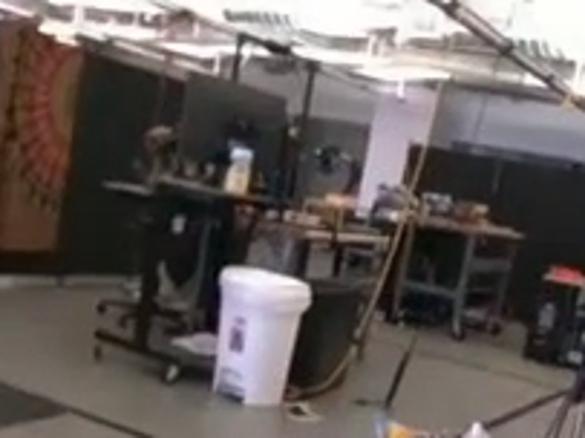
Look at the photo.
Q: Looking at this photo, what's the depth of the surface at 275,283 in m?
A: approximately 4.55m
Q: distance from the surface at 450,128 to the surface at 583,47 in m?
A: approximately 0.95m
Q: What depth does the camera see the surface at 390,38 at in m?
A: approximately 6.01m
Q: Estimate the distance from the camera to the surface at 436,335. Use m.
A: approximately 6.42m
